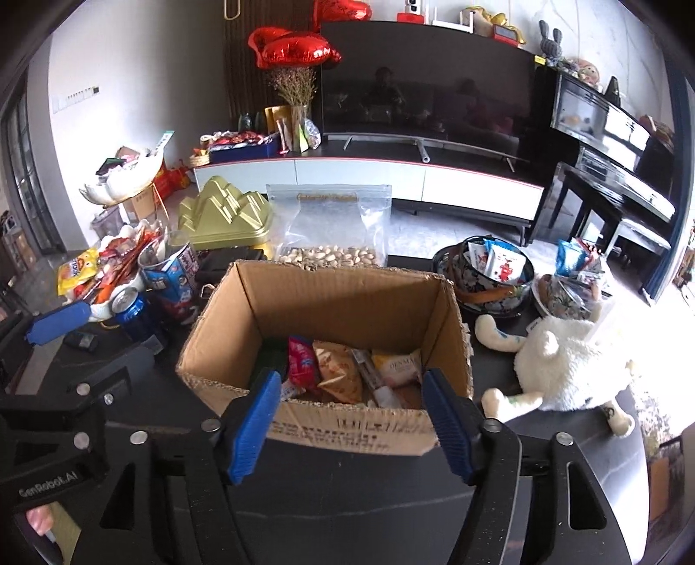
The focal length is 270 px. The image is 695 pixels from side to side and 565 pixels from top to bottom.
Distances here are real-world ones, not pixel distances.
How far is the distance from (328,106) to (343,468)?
1.59 m

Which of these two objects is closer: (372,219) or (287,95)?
(372,219)

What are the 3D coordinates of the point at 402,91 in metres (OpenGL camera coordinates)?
(0.271, 1.119, -1.108)

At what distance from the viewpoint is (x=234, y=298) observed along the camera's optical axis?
286mm

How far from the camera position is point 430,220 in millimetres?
1451

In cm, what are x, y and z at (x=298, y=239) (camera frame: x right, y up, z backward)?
(-9.2, 10.3, -45.1)

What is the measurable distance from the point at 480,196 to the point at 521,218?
29.6 cm

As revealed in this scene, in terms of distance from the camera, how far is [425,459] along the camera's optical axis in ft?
0.89

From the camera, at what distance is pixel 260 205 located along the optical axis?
43.8 cm

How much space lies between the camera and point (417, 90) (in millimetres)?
1092

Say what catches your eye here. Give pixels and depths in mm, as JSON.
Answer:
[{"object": "snack-filled cardboard box", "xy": [348, 300], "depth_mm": 299}]

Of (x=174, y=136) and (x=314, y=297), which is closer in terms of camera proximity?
(x=314, y=297)

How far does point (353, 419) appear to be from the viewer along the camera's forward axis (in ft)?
0.60

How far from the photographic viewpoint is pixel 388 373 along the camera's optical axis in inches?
12.57

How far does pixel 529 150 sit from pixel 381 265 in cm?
151.4

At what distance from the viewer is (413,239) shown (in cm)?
131.2

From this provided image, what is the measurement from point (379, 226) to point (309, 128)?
119.9cm

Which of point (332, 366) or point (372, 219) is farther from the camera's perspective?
point (372, 219)
